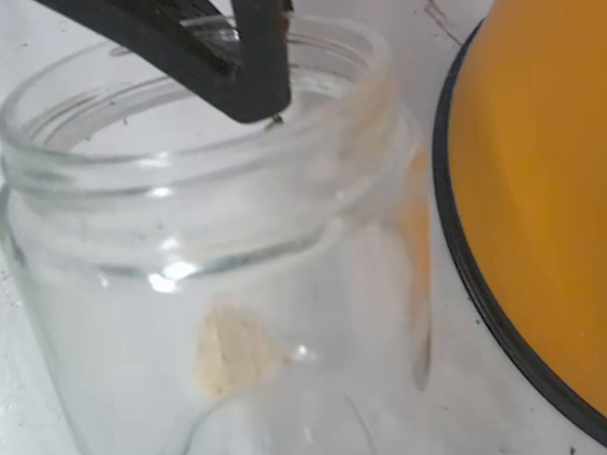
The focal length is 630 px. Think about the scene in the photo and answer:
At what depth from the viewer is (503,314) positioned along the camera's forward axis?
0.26 meters

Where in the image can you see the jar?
[213, 310]

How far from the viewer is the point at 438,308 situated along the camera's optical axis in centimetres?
25.9

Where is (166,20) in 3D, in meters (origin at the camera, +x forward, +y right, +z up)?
(0.143, -0.032, 0.045)

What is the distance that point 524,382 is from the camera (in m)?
0.25

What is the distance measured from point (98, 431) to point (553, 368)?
17.0 centimetres

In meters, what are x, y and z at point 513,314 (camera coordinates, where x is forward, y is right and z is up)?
(0.251, 0.083, -0.031)

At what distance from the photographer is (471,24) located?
1.006ft

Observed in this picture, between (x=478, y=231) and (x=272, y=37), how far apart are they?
0.471 feet

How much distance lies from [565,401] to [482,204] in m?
0.08

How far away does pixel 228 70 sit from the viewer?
0.501 ft

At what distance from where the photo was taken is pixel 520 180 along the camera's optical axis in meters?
0.22

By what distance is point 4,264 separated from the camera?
10.17 inches

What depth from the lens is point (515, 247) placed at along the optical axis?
0.765 ft
